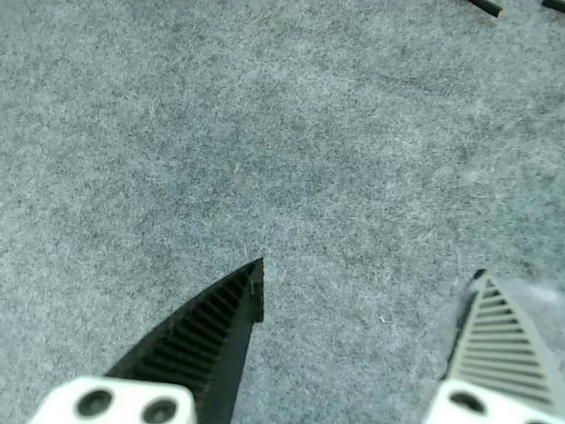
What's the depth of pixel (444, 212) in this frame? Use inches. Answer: 7.4
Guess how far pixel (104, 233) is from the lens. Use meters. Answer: 0.233
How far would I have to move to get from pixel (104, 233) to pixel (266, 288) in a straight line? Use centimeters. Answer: 10.3
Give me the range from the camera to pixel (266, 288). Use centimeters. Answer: 20.6
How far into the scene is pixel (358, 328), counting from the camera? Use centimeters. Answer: 19.1
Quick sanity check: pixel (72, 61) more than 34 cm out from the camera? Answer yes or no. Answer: No.
